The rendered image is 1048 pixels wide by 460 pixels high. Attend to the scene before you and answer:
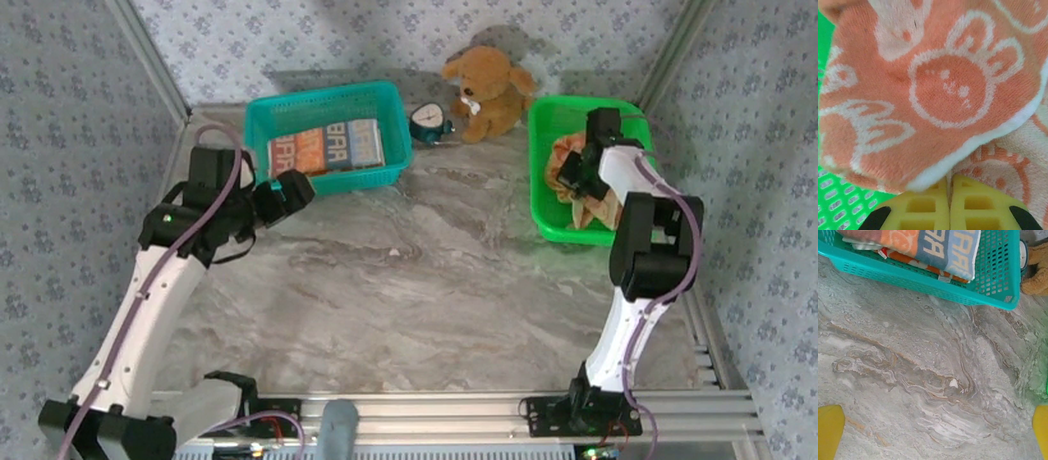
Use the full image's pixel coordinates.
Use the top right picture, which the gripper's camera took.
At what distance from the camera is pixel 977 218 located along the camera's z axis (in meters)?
0.058

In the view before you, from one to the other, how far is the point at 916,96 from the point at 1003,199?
0.182 feet

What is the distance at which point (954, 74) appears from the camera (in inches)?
3.34

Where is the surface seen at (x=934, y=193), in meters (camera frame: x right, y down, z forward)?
(0.001, 0.031, 0.074)

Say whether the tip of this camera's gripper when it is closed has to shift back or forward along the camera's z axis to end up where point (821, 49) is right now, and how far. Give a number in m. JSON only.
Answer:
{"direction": "forward", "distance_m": 0.050}

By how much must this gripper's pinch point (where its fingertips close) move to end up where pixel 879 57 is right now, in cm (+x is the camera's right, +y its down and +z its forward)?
(-3.4, -6.4, 0.0)

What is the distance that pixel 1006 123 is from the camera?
0.262 feet

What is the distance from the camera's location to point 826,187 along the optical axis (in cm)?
11.8

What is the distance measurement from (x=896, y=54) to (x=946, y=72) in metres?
0.026

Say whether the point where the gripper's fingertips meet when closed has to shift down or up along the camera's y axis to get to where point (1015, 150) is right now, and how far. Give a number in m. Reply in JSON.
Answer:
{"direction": "up", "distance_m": 0.019}

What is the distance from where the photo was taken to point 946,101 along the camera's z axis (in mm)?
84

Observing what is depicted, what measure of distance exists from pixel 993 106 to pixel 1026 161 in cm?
3.2

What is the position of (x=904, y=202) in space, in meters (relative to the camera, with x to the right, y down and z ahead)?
(-0.010, 0.032, 0.068)

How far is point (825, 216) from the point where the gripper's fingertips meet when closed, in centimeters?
7.7

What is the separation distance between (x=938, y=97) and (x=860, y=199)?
0.320ft

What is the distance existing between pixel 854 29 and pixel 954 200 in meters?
0.089

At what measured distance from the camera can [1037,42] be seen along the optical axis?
9.0 centimetres

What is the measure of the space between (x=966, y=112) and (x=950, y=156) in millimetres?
21

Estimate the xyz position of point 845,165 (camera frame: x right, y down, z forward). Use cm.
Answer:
(-3.3, 1.9, 7.2)

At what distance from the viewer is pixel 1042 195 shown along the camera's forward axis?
0.086 metres

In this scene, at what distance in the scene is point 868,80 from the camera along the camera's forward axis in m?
0.090

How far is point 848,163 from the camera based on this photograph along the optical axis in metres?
0.072
